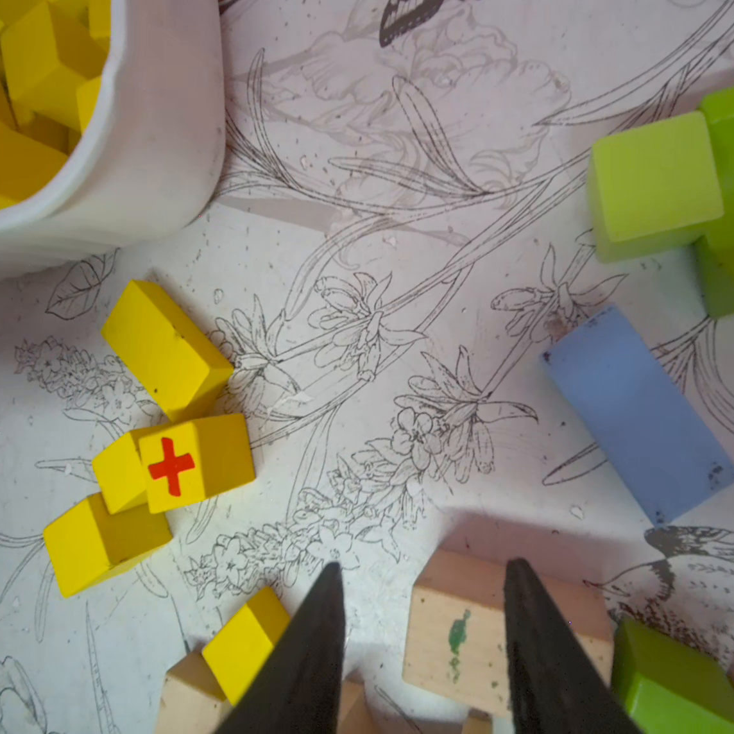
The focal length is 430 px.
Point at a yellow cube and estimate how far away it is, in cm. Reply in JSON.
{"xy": [98, 543], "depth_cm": 17.5}
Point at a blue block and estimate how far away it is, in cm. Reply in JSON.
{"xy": [672, 462], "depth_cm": 13.1}
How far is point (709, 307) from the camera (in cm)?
14.2
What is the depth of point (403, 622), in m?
0.17
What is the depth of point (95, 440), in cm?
21.9
